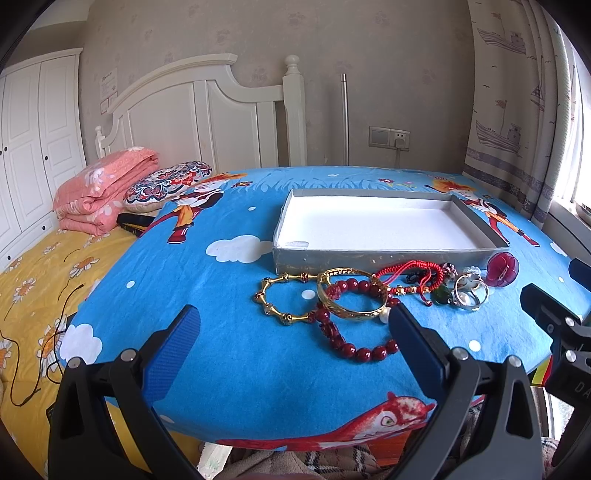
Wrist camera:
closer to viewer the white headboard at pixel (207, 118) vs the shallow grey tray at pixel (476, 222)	the shallow grey tray
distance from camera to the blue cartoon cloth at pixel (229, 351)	15.6 centimetres
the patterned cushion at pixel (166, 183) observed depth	64.8 centimetres
